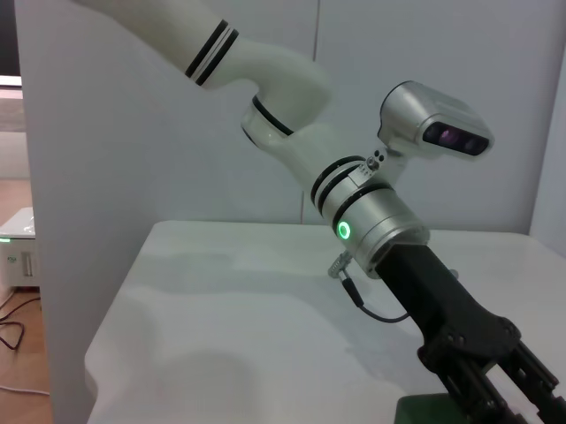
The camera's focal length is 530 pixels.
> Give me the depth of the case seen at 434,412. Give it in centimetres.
~34.6 cm
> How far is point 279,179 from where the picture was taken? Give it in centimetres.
~80.0 cm
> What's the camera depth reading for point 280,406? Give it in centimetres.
~40.5 cm
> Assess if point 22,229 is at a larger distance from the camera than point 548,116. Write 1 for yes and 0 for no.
1
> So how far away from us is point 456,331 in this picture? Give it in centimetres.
~33.0 cm
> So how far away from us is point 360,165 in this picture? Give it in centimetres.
~43.8 cm
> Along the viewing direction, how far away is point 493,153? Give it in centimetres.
~83.2 cm
